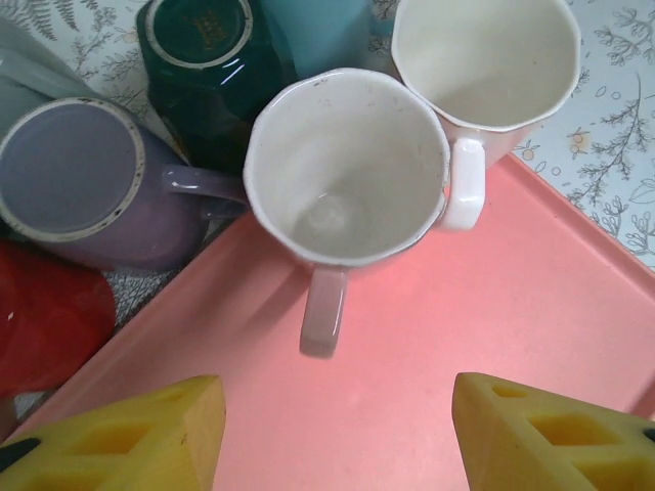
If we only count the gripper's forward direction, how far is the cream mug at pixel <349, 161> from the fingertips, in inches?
6.1 inches
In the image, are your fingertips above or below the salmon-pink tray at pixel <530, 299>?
Below
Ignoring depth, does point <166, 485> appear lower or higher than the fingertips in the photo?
Lower
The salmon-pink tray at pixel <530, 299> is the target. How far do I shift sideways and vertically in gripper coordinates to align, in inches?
5.0 inches right and 2.9 inches down
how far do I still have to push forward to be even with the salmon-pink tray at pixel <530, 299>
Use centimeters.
14.9 centimeters
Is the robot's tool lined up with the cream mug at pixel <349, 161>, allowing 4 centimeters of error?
Yes
